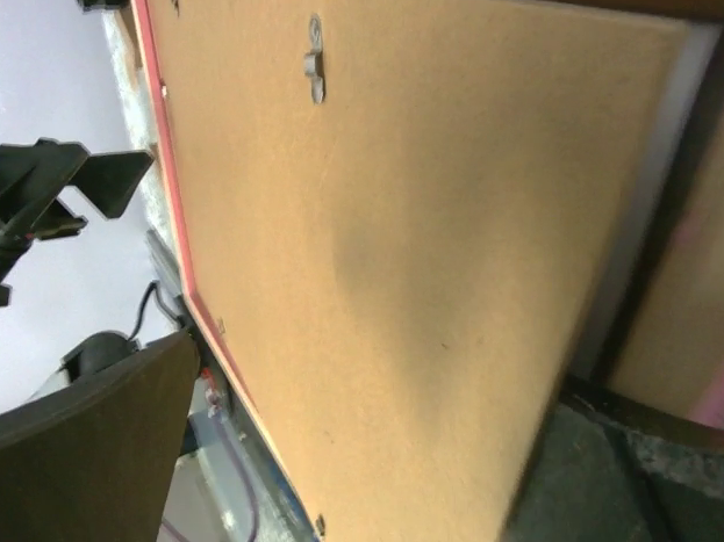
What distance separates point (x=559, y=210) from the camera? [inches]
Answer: 3.8in
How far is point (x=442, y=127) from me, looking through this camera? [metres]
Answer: 0.121m
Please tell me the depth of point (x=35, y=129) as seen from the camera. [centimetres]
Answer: 67.8cm
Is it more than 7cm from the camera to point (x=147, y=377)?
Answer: yep
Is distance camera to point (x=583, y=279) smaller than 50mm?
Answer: nope
